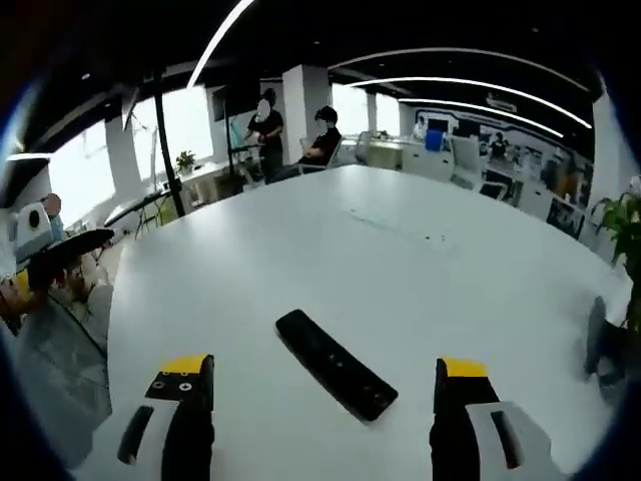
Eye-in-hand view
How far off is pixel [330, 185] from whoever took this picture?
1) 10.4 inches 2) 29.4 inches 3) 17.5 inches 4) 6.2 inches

2

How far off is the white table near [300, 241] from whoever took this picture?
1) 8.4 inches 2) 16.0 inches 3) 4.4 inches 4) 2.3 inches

2

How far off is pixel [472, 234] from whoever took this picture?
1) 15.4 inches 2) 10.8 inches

1

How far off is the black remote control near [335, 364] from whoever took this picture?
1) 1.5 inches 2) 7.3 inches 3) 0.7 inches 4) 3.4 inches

2

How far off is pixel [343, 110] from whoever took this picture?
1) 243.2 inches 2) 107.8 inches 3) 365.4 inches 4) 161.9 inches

4

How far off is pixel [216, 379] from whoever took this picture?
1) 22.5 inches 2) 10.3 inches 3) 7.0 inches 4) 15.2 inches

3

